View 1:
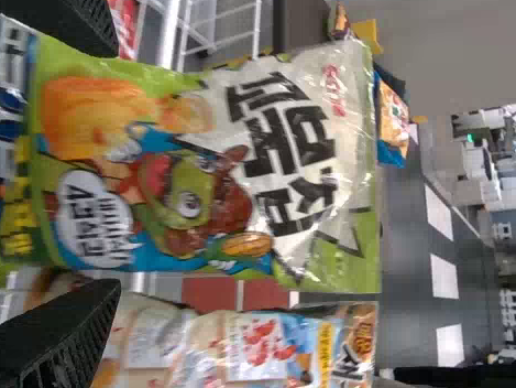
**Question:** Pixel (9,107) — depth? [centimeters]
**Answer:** 31.9

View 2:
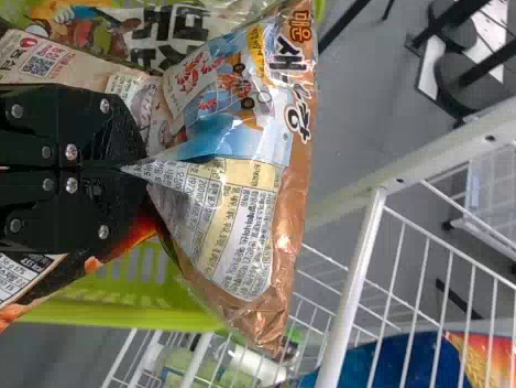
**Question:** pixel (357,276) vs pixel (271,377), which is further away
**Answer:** pixel (271,377)

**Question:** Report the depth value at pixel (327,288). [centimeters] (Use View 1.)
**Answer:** 23.4

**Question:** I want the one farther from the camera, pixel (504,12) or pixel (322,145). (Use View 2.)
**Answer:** pixel (504,12)

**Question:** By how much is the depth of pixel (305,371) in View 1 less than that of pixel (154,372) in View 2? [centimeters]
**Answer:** 48.6

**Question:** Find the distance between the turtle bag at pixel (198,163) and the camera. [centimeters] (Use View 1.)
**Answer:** 23.7

